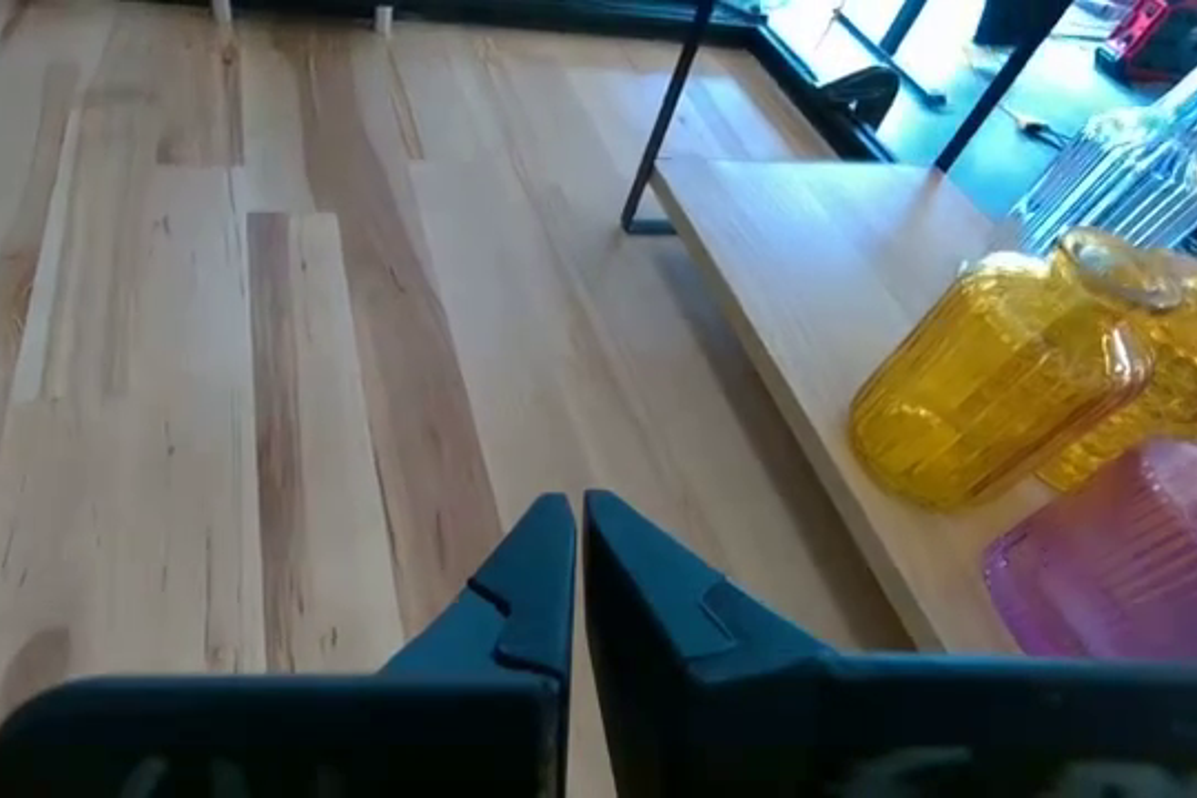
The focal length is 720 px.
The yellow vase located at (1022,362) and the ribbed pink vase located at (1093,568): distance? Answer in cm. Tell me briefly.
Straight line: 6.5 centimetres.
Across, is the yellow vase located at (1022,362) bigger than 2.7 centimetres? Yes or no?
yes
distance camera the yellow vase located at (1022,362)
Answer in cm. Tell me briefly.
Close to 21.7 centimetres.
